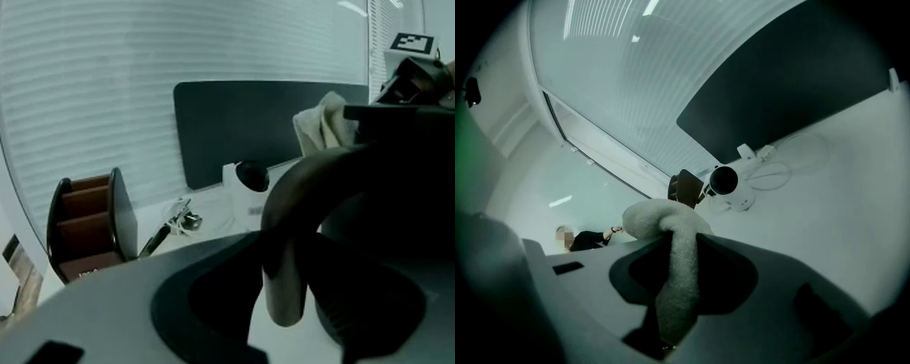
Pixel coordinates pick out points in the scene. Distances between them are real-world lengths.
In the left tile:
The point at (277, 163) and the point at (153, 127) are 0.34m apart.
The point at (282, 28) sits 0.42m from the camera.
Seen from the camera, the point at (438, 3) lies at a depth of 0.51m.
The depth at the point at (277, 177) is 0.50m.
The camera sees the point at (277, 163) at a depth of 0.55m.
